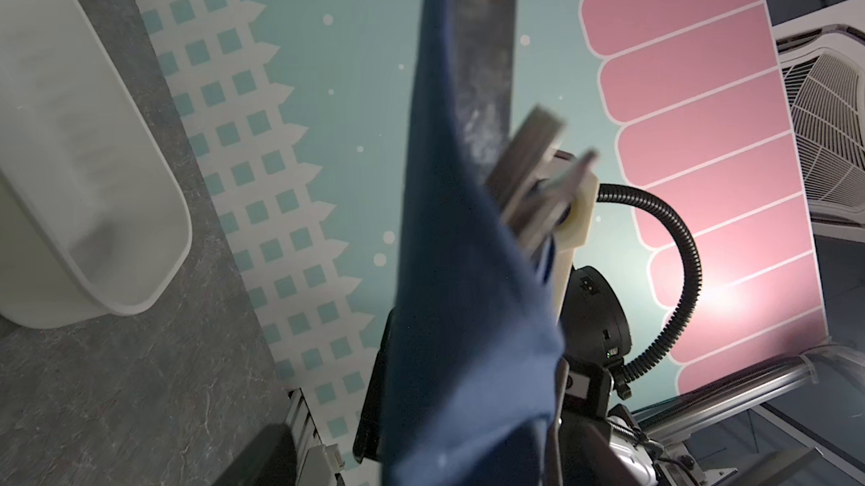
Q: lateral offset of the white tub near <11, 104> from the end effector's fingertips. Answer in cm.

left 31.0

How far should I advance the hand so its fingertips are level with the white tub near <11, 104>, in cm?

25.9

